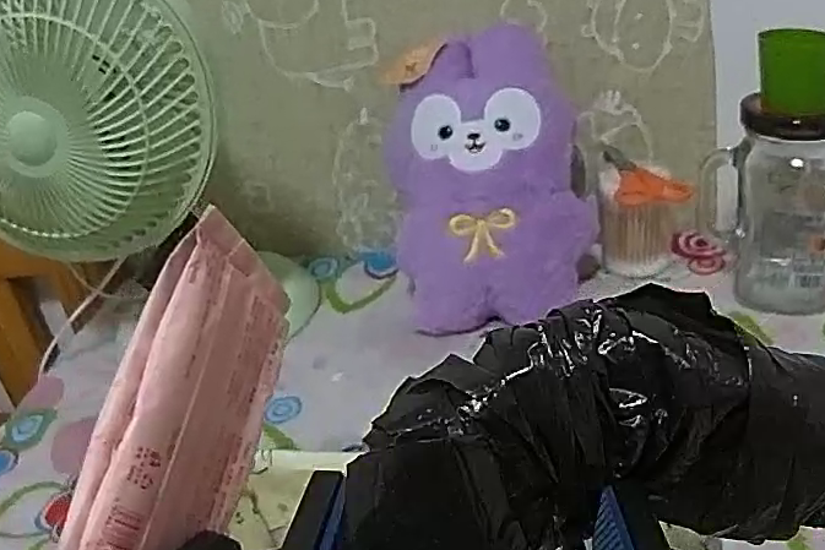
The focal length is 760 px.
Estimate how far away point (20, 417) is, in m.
0.500
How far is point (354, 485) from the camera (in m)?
0.104
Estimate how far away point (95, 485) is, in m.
0.120
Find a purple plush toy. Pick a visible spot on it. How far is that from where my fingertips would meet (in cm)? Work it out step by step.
Where the fingertips would meet: pixel (479, 510), depth ≈ 12.9 cm
Purple plush toy: pixel (495, 229), depth ≈ 49.3 cm
Forward = object depth - fingertip depth = 49.3 - 12.9 = 36.4 cm
Right of the fingertips ≈ 1.4 cm
Down from the fingertips ≈ -8.4 cm
Total distance = sqrt(forward^2 + right^2 + down^2) = sqrt(36.4^2 + 1.4^2 + (-8.4)^2) = 37.4 cm
